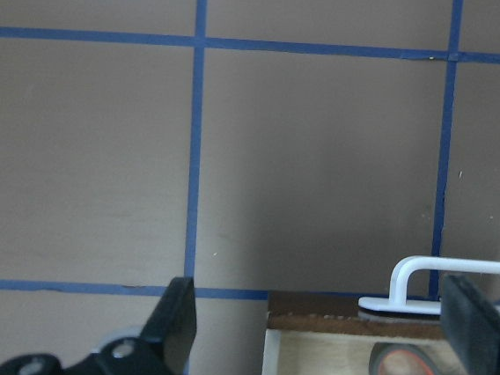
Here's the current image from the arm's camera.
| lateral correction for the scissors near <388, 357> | right |
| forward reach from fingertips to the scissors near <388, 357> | 4.6 in |
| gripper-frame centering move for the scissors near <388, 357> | right: 2.3 in / down: 4.5 in |
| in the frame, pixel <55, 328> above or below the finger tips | below |
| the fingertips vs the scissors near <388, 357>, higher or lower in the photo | higher |
